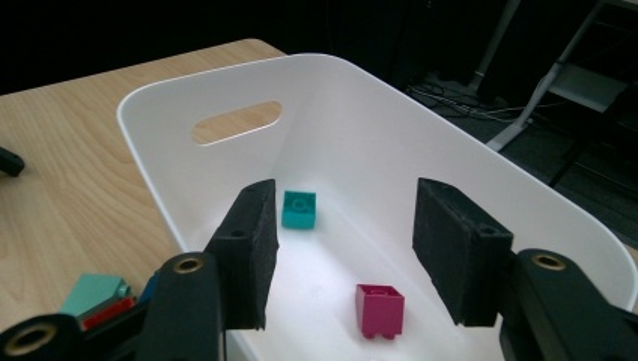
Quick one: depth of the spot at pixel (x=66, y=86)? 453 mm
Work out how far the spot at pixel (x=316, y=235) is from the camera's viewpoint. 320 mm
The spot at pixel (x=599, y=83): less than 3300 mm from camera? yes
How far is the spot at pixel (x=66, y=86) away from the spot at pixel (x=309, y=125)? 378 mm
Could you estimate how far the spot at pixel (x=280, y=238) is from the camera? 312 mm
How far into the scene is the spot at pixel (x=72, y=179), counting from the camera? 338 mm
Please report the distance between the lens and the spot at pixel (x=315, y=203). 324 mm
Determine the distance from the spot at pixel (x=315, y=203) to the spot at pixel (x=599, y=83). 1828 mm
